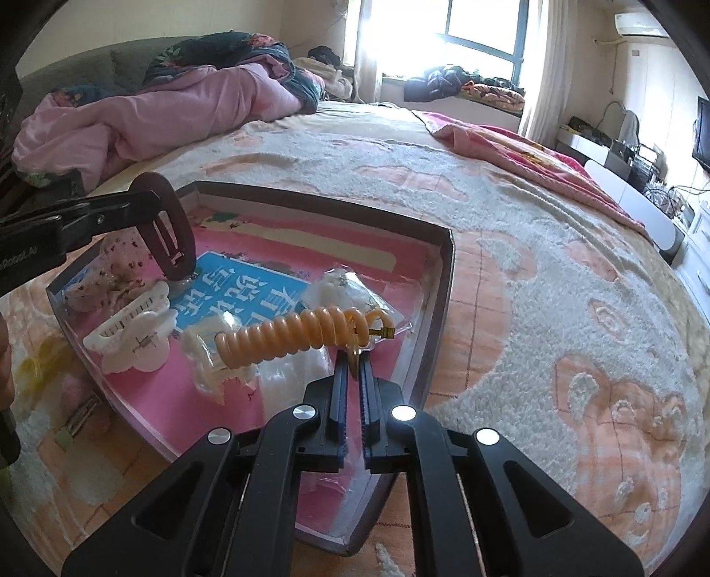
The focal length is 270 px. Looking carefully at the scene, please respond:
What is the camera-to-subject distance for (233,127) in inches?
25.39

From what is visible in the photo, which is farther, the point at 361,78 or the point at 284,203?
the point at 361,78

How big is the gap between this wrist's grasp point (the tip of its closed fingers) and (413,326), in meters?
0.066

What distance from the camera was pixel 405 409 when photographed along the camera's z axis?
80 mm

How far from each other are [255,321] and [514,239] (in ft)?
0.999

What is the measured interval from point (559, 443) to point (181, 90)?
3.126 ft

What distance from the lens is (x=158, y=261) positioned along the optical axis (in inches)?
5.48

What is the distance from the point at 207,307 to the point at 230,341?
9.2 centimetres

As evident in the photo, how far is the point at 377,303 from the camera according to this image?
17.1 cm

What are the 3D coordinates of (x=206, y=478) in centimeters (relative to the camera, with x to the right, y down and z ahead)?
(-3.6, 4.6, 4.8)

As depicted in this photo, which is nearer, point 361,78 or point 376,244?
point 376,244

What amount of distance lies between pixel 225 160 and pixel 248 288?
390mm

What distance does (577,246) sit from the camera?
0.994ft

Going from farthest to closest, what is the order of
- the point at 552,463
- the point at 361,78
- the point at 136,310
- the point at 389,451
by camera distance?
the point at 361,78 → the point at 136,310 → the point at 552,463 → the point at 389,451

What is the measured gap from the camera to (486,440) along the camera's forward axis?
6.2cm

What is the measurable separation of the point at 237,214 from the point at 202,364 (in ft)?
0.697

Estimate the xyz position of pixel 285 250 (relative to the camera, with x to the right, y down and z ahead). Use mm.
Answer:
(-59, -37, 235)

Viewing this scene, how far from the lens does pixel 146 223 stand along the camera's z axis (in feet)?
0.384

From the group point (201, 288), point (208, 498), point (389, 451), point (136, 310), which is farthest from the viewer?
point (201, 288)

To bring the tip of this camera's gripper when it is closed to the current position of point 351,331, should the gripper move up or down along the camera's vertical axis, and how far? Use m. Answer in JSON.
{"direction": "up", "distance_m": 0.020}

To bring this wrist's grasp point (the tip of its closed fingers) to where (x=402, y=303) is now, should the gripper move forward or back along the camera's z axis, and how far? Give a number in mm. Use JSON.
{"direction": "forward", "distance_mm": 68}

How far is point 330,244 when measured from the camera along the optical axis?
9.53 inches

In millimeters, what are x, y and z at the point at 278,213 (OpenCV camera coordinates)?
(-75, -80, 264)

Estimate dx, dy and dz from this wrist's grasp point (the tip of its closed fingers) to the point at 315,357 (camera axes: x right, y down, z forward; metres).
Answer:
(-0.020, -0.002, 0.009)

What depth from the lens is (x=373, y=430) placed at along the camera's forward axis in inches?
2.92

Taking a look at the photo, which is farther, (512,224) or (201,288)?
(512,224)

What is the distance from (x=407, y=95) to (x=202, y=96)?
7.229 feet
